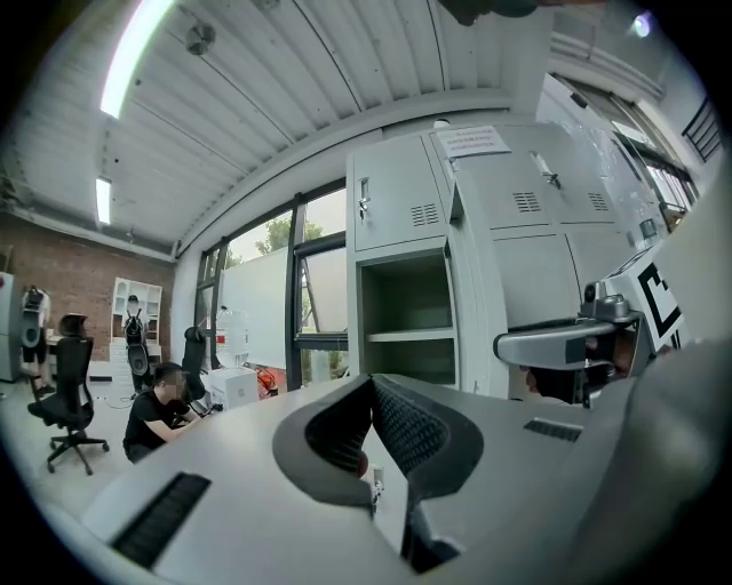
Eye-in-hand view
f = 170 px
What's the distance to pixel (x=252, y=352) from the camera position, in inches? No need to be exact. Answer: The distance from the camera to pixel (x=252, y=352) is 68 in.
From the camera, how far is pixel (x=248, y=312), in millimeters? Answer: From where the picture was taken, pixel (x=248, y=312) is about 1802 mm away.
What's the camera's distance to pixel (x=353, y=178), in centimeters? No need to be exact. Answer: Seen from the camera, pixel (x=353, y=178) lies at a depth of 54 cm.
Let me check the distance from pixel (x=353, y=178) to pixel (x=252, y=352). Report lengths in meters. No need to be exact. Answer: The actual distance between pixel (x=353, y=178) and pixel (x=252, y=352) is close to 2.06 m.
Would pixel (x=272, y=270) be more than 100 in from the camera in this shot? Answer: no
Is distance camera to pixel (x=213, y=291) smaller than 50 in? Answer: no
